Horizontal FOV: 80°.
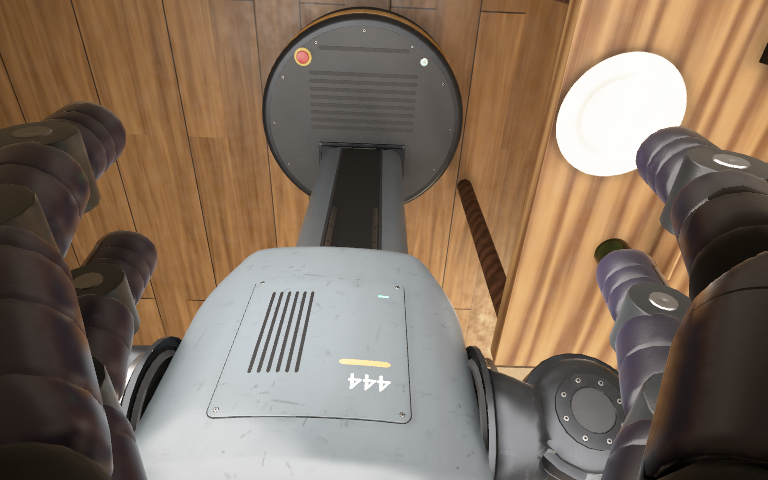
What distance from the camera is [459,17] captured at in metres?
1.440

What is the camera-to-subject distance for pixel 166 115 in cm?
160.5

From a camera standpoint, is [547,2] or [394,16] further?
[547,2]

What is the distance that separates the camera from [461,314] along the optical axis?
2.086m

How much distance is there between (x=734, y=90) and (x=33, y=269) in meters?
0.923

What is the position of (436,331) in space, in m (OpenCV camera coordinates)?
(0.052, 0.091, 0.461)

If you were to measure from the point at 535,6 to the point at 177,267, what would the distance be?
1666 millimetres

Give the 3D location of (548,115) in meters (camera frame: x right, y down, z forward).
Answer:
(0.275, -0.208, 0.772)

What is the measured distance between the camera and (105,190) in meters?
1.758

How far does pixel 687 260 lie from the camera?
9.7 cm

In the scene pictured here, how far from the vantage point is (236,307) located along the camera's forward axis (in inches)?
18.51

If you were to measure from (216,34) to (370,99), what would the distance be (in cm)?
57.5

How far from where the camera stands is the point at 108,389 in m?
0.105

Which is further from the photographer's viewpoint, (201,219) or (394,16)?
(201,219)

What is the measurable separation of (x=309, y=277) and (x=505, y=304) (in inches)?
23.28

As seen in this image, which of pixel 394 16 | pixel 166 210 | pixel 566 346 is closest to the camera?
pixel 566 346

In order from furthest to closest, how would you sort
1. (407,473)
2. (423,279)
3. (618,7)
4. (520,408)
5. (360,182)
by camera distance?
(360,182) > (618,7) > (423,279) > (520,408) > (407,473)

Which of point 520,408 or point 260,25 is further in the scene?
point 260,25

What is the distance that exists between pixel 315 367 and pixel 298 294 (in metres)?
0.103

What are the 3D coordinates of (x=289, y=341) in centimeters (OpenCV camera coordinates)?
(-8.6, 9.3, 42.1)

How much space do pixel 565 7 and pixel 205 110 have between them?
1221 mm

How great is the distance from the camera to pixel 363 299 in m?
0.476

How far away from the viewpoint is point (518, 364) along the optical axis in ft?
3.443
